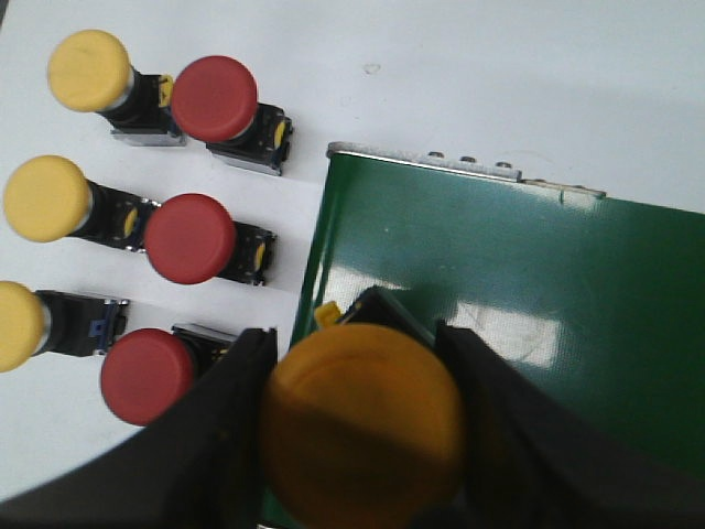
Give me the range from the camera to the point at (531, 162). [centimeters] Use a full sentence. The camera sees the point at (531, 162) at a depth of 28.5 centimeters.
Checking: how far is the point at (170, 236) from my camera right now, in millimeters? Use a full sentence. From where the picture was taken, the point at (170, 236) is about 223 millimeters away.
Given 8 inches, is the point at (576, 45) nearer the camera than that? No.
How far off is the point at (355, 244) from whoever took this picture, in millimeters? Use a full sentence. The point at (355, 244) lies at roughly 219 millimeters from the camera.
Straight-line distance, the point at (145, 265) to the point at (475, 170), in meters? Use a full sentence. The distance separating the point at (145, 265) and the point at (475, 170) is roughly 0.190 meters.
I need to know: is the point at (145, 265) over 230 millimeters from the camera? Yes.
